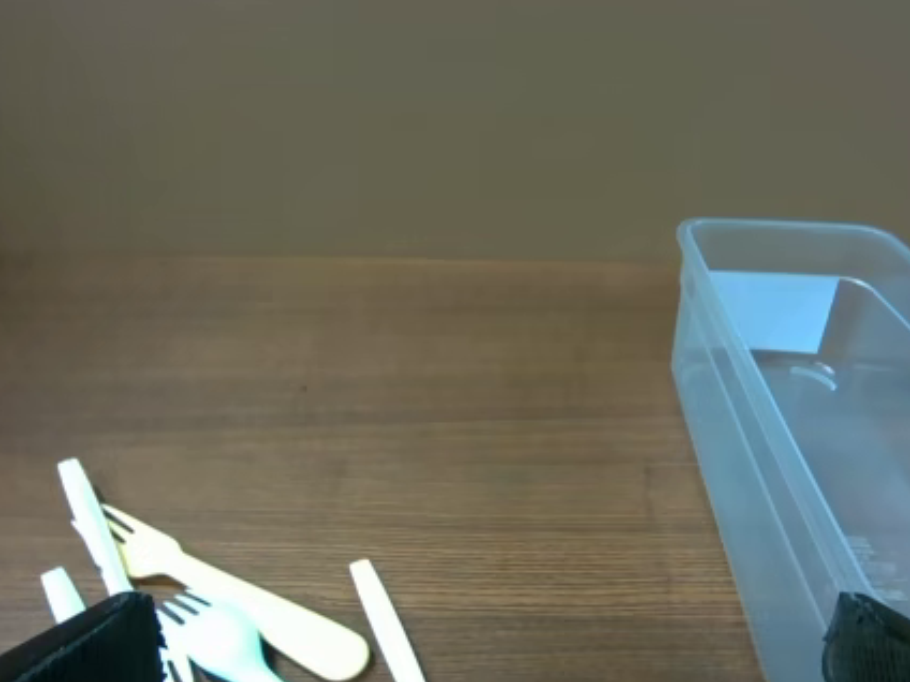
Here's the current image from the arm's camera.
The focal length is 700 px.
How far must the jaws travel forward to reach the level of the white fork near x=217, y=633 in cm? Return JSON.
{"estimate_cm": 12.7}
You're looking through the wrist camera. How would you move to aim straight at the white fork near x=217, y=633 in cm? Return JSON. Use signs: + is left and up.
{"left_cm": 10.8, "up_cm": -13.4}
